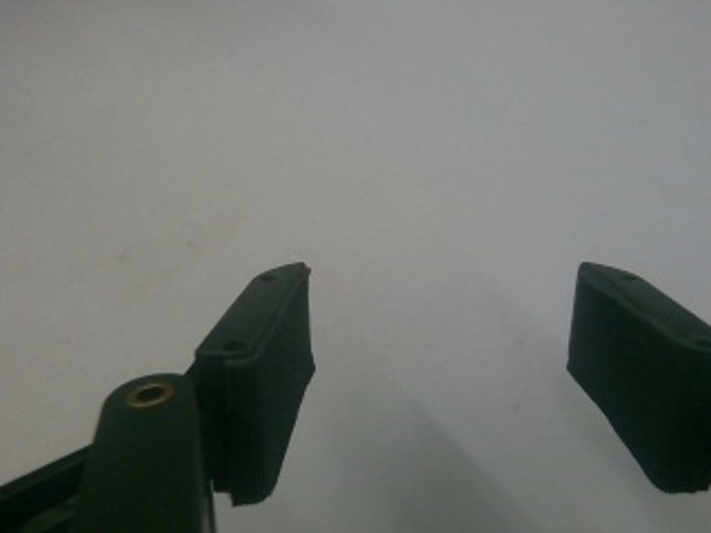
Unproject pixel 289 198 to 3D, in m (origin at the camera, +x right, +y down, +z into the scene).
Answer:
(-0.026, -0.027, 0.196)

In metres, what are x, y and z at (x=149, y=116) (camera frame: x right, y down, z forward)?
(-0.096, -0.070, 0.232)

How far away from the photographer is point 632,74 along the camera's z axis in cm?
25.2

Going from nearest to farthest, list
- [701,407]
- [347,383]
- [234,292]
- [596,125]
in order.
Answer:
1. [701,407]
2. [347,383]
3. [234,292]
4. [596,125]

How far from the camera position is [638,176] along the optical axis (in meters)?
0.20

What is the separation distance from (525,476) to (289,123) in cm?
17.6

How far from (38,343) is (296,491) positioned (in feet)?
0.31

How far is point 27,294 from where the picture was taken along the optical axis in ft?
0.56

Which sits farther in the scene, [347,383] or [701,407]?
[347,383]

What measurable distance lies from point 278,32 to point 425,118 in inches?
4.55

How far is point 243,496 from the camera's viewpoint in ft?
0.24

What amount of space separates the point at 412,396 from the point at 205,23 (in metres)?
0.26

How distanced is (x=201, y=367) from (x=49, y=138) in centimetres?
20.4

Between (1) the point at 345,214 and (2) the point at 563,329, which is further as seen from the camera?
(1) the point at 345,214

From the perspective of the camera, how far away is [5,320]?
163mm

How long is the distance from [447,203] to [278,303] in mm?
124

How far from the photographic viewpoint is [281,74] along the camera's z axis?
25.4 centimetres

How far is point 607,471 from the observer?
0.13m

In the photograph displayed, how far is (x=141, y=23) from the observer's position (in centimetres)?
29.2

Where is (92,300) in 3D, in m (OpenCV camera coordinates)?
(-0.088, 0.012, 0.167)

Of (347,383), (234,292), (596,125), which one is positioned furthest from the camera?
(596,125)

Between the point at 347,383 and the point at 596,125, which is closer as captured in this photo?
the point at 347,383

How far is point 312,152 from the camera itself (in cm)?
21.4
